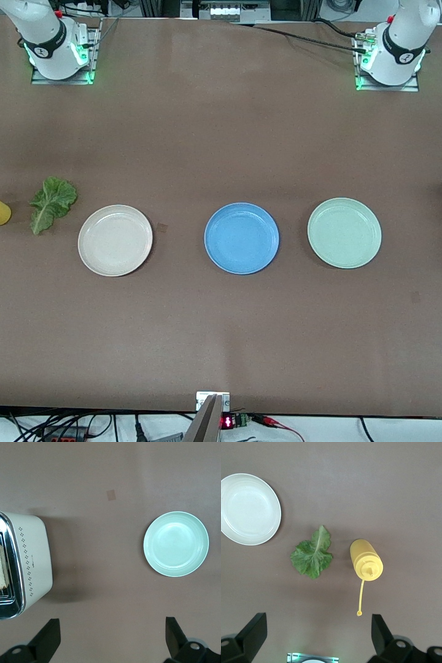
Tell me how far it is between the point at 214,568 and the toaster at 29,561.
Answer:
around 54.1 centimetres
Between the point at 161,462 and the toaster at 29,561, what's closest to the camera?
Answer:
the toaster at 29,561
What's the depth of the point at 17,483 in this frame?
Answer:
around 56.2 centimetres
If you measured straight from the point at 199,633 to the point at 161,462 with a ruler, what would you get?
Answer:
around 56.8 centimetres
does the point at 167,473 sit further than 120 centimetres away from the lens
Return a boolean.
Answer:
false
